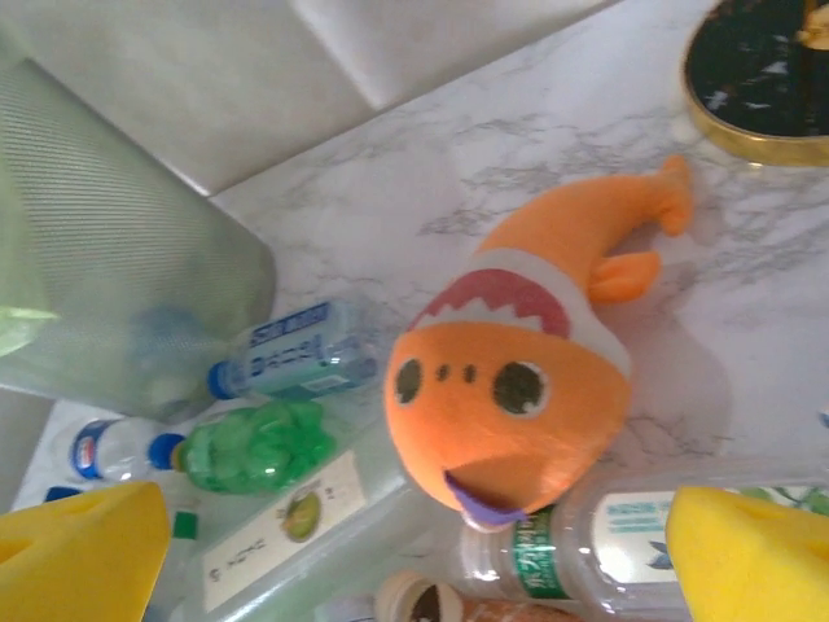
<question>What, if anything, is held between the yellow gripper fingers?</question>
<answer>Nothing; the fingers are open.</answer>
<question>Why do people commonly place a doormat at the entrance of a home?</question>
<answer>A doormat allows people to wipe dirt and moisture from their shoes before entering.</answer>
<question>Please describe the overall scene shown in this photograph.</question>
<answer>An orange shark-like plush toy lies on a white marble-patterned surface among several plastic bottles. A mesh bin stands on the left near a pale tiled wall, and a round dark object with a gold rim is in the upper right corner. Two yellow gripper fingers are visible at the lower edges.</answer>
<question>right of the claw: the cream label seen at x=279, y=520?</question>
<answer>no</answer>
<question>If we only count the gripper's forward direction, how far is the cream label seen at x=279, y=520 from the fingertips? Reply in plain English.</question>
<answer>0.142 metres or so.</answer>
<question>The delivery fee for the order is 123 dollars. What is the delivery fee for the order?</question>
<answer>The delivery fee is 123 dollars.</answer>
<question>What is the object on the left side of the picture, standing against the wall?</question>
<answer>A grey-green mesh bin.</answer>
